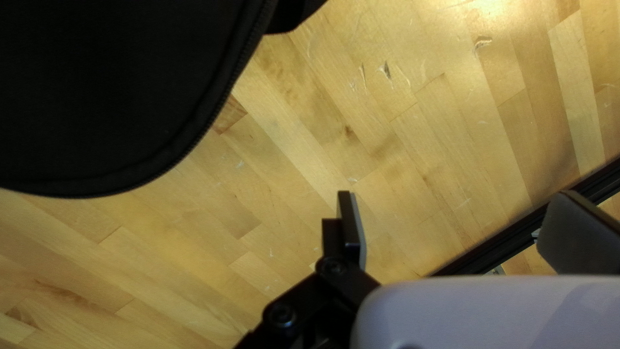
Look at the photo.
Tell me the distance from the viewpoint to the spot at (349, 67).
25.1 cm

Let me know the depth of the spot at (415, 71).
26.3 cm

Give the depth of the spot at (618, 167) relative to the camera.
35.6 cm

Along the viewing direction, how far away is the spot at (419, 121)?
28.6 cm

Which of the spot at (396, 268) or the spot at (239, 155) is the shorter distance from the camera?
the spot at (239, 155)

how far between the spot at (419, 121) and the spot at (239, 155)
15.3 cm

